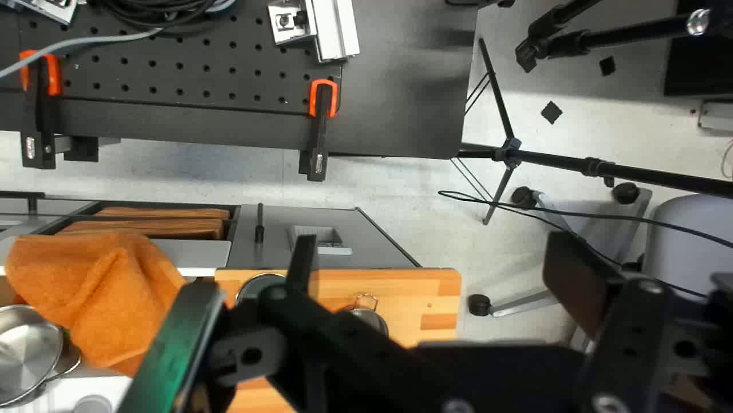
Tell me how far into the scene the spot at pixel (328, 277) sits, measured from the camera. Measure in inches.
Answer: I'd estimate 25.0 in.
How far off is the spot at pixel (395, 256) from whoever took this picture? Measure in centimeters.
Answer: Estimated at 74.6 cm.
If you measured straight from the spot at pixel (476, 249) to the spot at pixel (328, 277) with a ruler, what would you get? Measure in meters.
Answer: They're about 0.745 m apart.
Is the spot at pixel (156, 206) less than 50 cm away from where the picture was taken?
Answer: No
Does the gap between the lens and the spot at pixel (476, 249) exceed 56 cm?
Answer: Yes
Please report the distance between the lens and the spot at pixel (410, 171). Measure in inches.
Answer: The spot at pixel (410, 171) sits about 46.6 in away.
